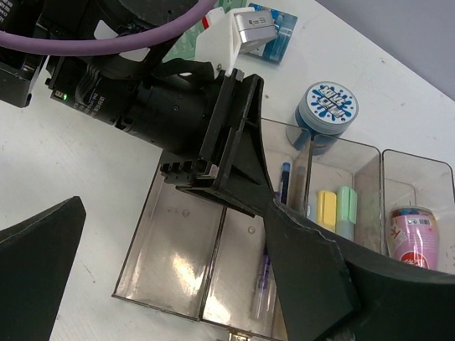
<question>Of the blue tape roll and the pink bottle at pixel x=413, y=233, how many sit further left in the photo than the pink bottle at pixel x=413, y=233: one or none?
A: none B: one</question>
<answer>B</answer>
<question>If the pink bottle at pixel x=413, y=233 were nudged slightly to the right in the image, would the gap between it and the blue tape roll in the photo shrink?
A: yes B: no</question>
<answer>B</answer>
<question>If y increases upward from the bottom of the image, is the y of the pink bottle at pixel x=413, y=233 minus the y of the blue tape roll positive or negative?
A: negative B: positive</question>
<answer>A</answer>
